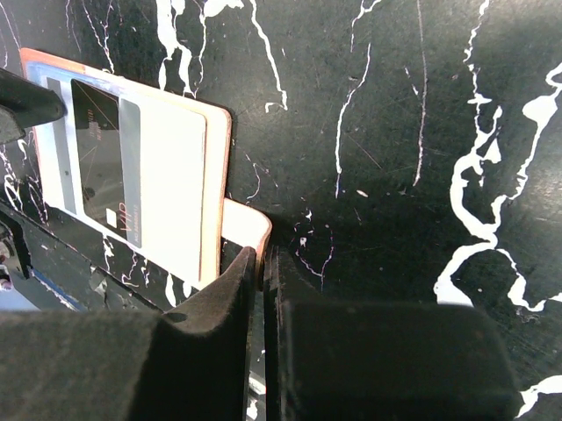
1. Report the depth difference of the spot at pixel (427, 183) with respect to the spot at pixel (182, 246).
-7.2 cm
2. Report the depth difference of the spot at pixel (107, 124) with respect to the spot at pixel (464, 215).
7.1 cm
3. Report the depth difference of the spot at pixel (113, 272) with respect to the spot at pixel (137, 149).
7.7 cm
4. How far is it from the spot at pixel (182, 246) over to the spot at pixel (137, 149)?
5.5 cm
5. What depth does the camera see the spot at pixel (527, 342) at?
11.6 cm
